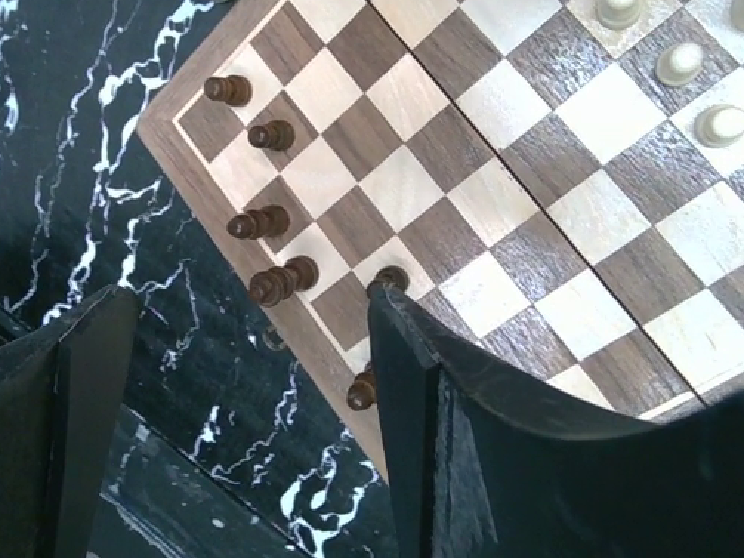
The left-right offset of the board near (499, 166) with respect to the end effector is 10.5 centimetres to the right.
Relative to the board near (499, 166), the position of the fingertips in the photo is lower.
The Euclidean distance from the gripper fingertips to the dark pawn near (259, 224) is 15.9 centimetres.
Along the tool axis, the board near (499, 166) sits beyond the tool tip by 11.5 centimetres.
